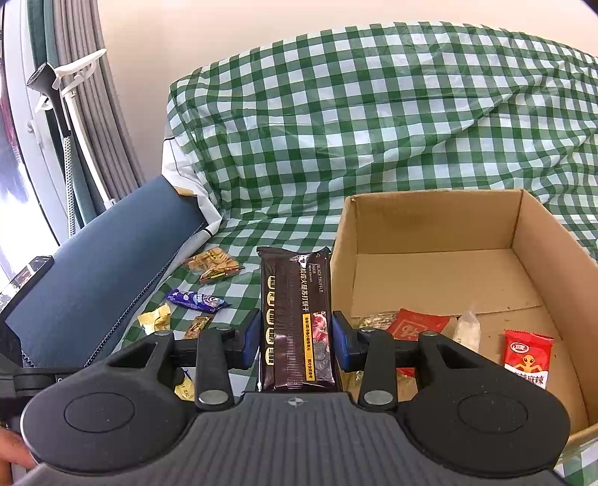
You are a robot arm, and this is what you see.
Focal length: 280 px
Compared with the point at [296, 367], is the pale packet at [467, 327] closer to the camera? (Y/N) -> N.
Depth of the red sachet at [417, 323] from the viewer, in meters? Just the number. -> 0.251
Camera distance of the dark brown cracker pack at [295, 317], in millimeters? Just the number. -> 115
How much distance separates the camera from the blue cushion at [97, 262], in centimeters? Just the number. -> 37.1
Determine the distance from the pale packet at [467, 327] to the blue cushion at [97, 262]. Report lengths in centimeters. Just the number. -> 51.2
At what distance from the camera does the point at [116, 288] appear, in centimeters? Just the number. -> 39.2
